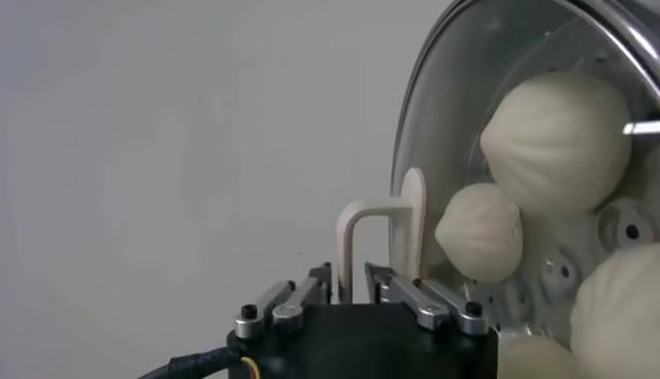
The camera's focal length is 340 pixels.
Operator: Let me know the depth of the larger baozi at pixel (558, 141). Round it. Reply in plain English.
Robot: Along the camera's viewing axis, the larger baozi at pixel (558, 141) is 16 centimeters out.
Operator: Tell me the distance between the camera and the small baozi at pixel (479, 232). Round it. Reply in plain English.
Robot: The small baozi at pixel (479, 232) lies at roughly 24 centimeters from the camera.
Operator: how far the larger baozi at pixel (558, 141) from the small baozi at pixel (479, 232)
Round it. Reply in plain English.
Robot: From the larger baozi at pixel (558, 141) to the small baozi at pixel (479, 232) it is 10 centimeters.
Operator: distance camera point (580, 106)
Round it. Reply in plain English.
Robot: The estimated depth of point (580, 106) from the camera is 15 centimeters.
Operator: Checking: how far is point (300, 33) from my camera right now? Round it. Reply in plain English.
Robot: The camera depth at point (300, 33) is 46 centimeters.
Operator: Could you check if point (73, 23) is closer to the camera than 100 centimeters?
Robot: yes
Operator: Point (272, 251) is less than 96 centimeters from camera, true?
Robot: yes
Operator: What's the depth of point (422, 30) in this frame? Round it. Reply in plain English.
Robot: The z-distance from the camera to point (422, 30) is 46 centimeters.
